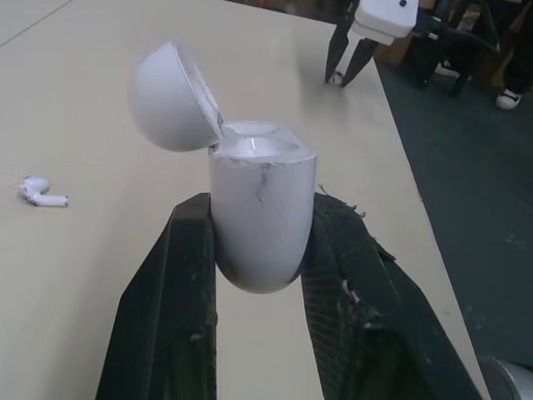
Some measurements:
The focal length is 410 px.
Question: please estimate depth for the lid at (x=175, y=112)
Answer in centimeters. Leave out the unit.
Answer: 7.3

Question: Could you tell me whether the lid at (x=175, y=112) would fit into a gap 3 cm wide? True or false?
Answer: true

